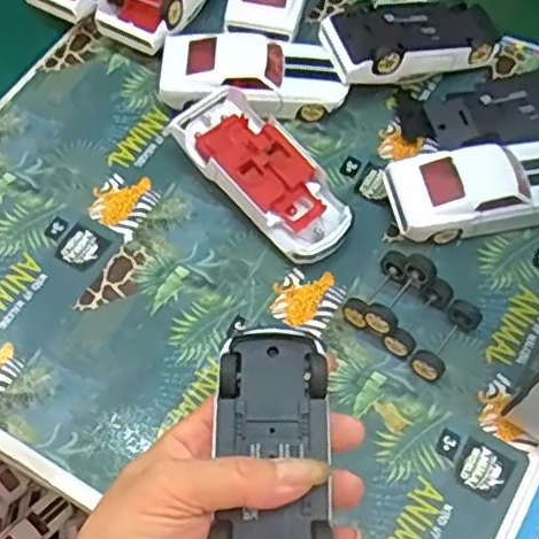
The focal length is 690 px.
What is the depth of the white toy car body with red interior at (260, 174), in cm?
44.6
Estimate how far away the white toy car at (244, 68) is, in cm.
47.6
